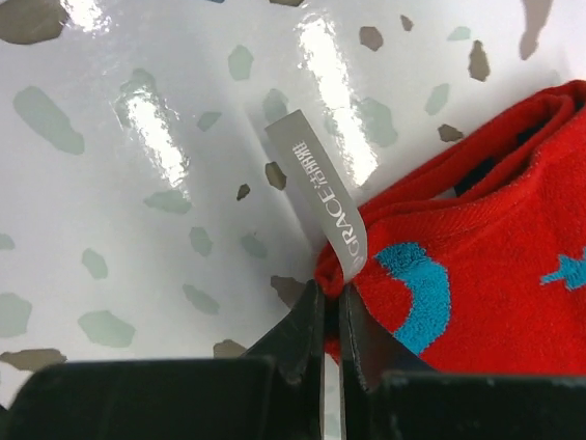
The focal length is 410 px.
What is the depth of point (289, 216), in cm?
14.7
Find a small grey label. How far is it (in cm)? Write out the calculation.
Pixel: (291, 134)
Edges: (284, 118), (362, 265)
Apparent size = sqrt((362 - 284)**2 + (265 - 118)**2) = 166 px
Real size ~ 5.1 cm
Depth = focal length * real size / apparent size = 410 * 5.1 / 166 = 12.6 cm
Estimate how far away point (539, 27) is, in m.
0.140
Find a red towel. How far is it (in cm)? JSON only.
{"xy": [510, 277], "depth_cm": 16.4}
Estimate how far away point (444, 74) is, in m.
0.139
